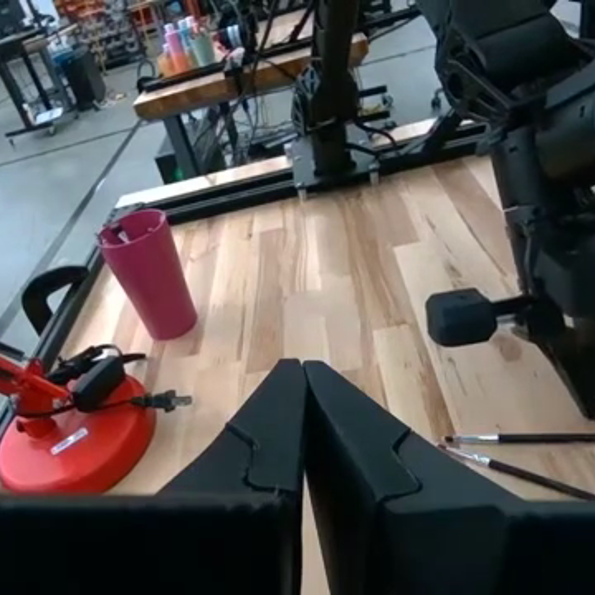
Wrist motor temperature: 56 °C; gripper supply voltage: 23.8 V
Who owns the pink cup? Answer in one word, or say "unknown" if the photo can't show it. Unknown
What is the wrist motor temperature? 56 °C
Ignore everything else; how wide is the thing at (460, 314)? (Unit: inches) About 1.9 in.
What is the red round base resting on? The red round base is resting on the wooden tabletop.
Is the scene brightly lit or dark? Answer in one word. Bright
